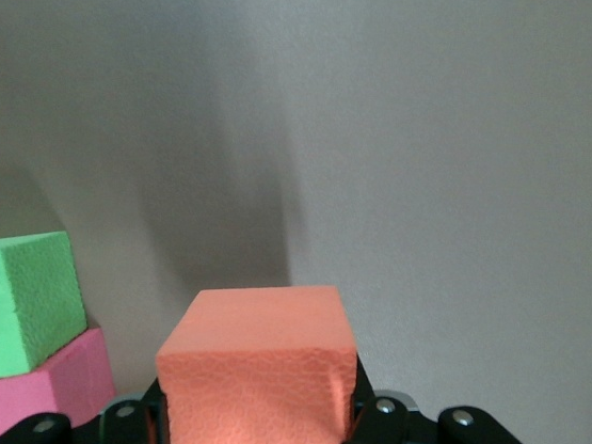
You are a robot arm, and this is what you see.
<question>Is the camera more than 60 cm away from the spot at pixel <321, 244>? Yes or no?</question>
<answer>No</answer>
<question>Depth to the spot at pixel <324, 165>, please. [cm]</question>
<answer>It's roughly 24.9 cm from the lens.</answer>
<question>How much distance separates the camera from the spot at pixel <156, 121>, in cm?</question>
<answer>Close to 24.0 cm.</answer>
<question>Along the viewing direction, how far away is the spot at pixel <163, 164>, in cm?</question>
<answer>About 24.3 cm from the camera.</answer>
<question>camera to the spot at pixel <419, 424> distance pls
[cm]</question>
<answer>11.3 cm.</answer>
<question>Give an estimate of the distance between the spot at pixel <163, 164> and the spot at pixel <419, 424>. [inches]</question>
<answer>Around 7.6 in, point to point.</answer>
